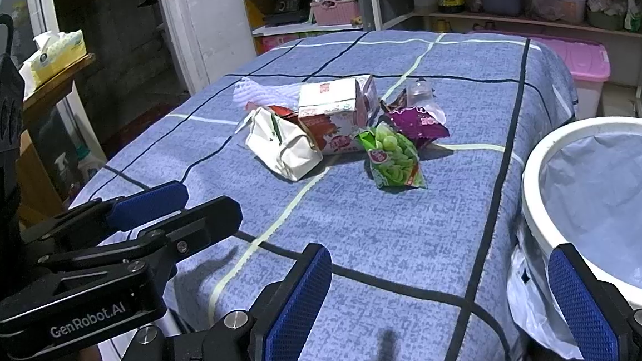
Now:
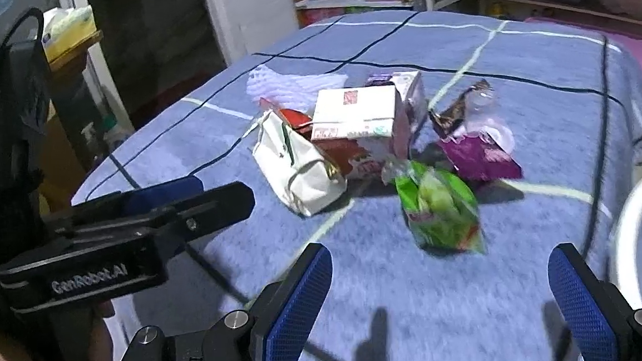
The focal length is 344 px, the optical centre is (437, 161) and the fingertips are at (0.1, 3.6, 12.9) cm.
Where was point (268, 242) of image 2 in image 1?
[265, 201]
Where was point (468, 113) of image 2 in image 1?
[409, 100]
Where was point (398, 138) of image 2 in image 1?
[359, 117]
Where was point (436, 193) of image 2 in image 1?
[387, 137]
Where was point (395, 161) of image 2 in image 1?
[358, 128]
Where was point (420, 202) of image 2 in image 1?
[376, 143]
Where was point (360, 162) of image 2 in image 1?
[332, 137]
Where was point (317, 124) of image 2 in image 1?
[301, 108]
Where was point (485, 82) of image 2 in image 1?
[423, 79]
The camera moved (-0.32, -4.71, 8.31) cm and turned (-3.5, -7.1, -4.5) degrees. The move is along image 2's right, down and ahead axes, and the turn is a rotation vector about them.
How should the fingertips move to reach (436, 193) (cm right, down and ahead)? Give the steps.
In image 1: (387, 137)
Lens distortion: small
Corrected for the turn = (387, 137) rotated by (3.5, 7.1, 4.5) degrees = (433, 114)
Parallax in y = 114 − 193 = -79 px
Pixels from centre = 114 − 161 = -47 px
Depth = (focal length × move down − pixels from centre × move ahead) ÷ parallax = (344 × (-4.71) − (-47) × 8.31) ÷ (-79) = (-1620.24 − (-390.57)) ÷ (-79) = -1229.67 ÷ (-79) = 15.6 cm
Right of the camera = (x − centre x) × depth ÷ focal length = (436 − 437) × 15.6 ÷ 344 = 0.0 cm
Down from the camera = (y − centre y) × depth ÷ focal length = (193 − 161) × 15.6 ÷ 344 = 1.5 cm
Offset = (right, down, depth) − fingertips = (0.0, 1.5, 15.6) − (0.1, 3.6, 12.9) = (-0.1, -2.1, 2.7) cm
Between the fingers? no
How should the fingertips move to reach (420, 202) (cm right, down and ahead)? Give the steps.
In image 1: (376, 143)
Lens distortion: small
Corrected for the turn = (376, 143) rotated by (3.5, 7.1, 4.5) degrees = (421, 119)
Parallax in y = 119 − 202 = -83 px
Pixels from centre = 119 − 161 = -42 px
Depth = (focal length × move down − pixels from centre × move ahead) ÷ parallax = (344 × (-4.71) − (-42) × 8.31) ÷ (-83) = (-1620.24 − (-349.02)) ÷ (-83) = -1271.22 ÷ (-83) = 15.3 cm
Right of the camera = (x − centre x) × depth ÷ focal length = (420 − 437) × 15.3 ÷ 344 = -0.8 cm
Down from the camera = (y − centre y) × depth ÷ focal length = (202 − 161) × 15.3 ÷ 344 = 1.8 cm
Offset = (right, down, depth) − fingertips = (-0.8, 1.8, 15.3) − (0.1, 3.6, 12.9) = (-0.9, -1.8, 2.4) cm
Between the fingers? no
